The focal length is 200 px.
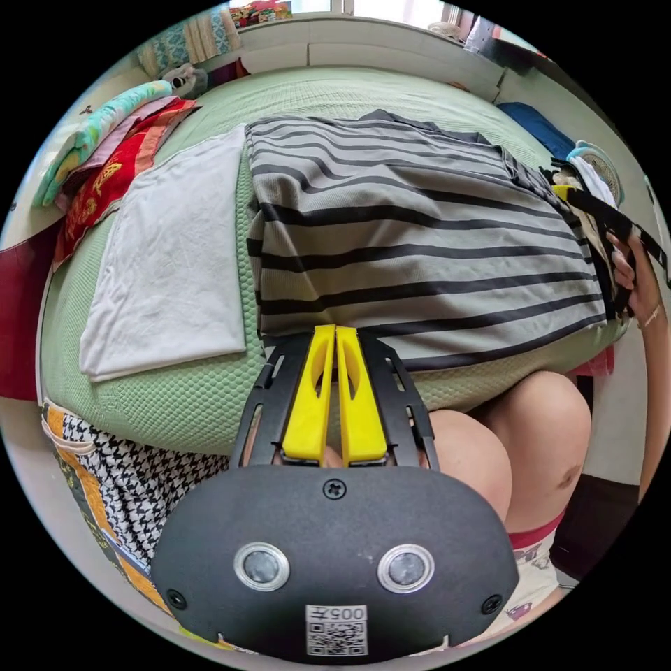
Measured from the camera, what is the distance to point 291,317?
0.470ft

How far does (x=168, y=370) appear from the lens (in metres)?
0.15

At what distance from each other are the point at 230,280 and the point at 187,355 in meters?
0.08

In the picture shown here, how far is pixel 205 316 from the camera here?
15.4 cm

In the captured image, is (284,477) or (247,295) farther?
(247,295)

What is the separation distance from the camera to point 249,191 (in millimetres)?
163

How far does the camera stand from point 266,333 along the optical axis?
0.15 metres

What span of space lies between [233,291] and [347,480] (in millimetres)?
168

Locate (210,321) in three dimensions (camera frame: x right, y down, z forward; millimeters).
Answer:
(-113, -16, 153)

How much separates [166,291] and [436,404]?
0.28m

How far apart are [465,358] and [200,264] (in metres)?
0.26

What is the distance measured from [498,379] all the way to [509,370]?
0.71 inches

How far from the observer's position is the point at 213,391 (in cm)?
15.2

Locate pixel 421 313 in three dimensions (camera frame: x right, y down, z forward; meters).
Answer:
(0.067, -0.021, 0.147)

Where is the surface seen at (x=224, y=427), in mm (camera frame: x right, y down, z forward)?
(-107, 82, 156)

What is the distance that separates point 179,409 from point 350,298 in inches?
7.70

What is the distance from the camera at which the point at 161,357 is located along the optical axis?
0.15m

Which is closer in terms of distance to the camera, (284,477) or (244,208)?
(284,477)

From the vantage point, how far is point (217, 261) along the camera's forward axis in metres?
0.16

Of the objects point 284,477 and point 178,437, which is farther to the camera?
point 178,437

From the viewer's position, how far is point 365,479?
4.9 cm
